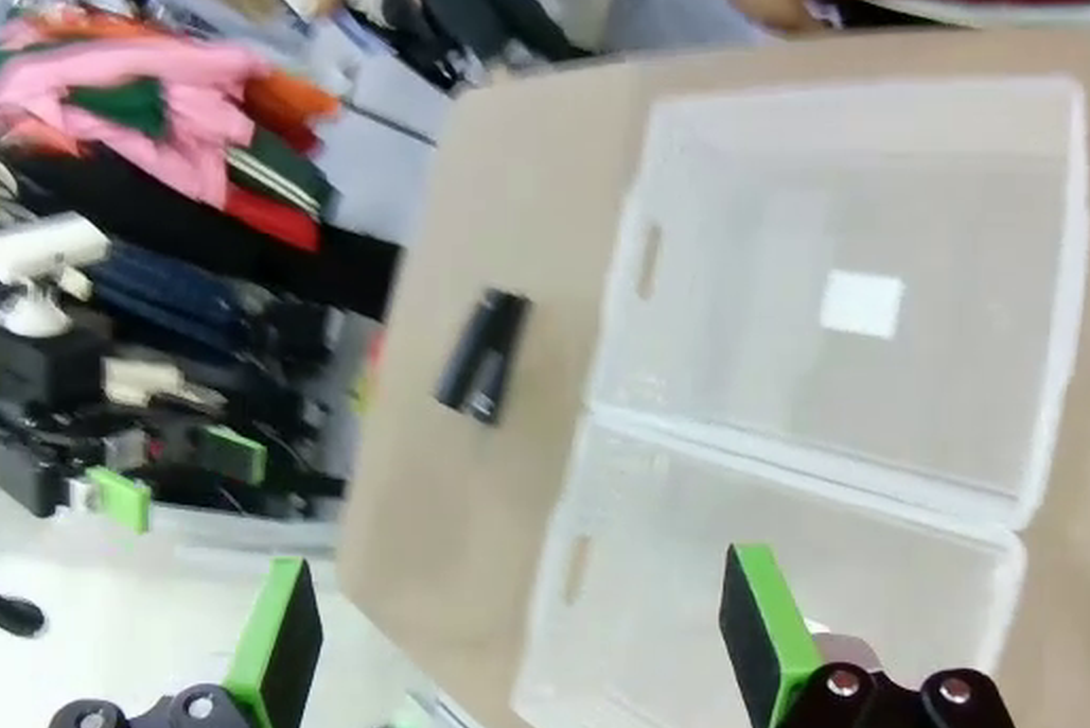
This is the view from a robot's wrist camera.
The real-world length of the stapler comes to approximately 4.4 inches.
